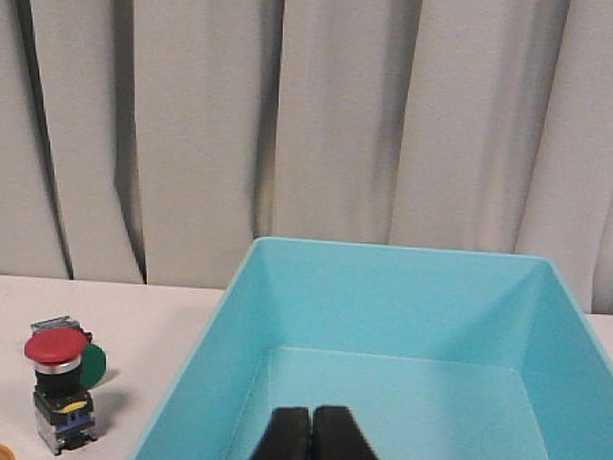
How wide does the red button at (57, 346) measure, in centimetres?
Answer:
3.6 centimetres.
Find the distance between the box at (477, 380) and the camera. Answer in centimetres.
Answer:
54.6 centimetres.
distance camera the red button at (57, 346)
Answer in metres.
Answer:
0.433 metres.
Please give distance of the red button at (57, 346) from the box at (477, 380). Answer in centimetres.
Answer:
32.2 centimetres.
